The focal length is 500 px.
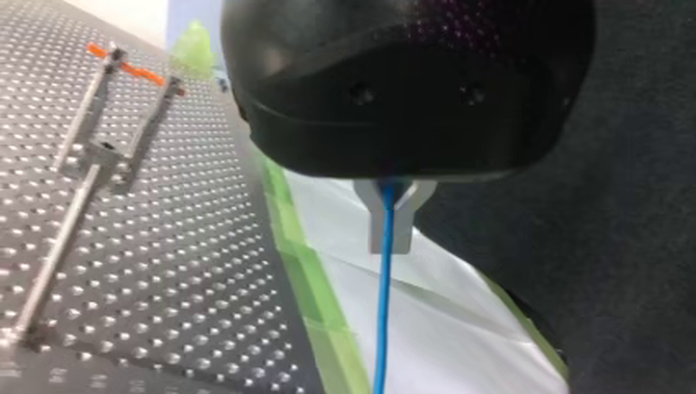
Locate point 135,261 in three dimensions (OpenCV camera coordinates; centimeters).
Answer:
(-15.6, 3.5, 35.8)

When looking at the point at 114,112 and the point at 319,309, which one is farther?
the point at 114,112

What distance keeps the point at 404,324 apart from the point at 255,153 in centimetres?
30.3

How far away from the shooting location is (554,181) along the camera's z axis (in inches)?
30.38

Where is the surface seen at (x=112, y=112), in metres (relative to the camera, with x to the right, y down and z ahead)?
(-0.255, -0.106, 0.529)

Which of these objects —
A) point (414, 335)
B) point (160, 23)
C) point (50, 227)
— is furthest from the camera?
point (160, 23)

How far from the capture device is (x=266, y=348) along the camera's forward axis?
36.3cm

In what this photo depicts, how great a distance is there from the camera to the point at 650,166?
660mm

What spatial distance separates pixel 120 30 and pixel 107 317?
61.4 centimetres

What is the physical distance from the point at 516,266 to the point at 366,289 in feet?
1.243

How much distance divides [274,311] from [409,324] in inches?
7.20

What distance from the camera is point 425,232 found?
0.885m

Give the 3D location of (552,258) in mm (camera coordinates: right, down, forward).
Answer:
(307, 71, 773)

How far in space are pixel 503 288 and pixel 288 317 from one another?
0.524 metres

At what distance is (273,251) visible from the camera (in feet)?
1.582

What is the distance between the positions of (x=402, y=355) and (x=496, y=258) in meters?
0.412

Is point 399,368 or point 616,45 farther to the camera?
point 616,45

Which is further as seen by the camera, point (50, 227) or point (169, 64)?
point (169, 64)

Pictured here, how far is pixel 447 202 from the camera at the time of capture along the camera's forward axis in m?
0.864

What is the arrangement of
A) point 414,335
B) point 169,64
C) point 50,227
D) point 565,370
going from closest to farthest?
point 50,227 → point 414,335 → point 565,370 → point 169,64

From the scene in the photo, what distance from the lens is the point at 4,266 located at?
0.290 metres

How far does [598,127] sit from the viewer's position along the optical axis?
73.6 cm

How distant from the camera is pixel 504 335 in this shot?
68.0cm
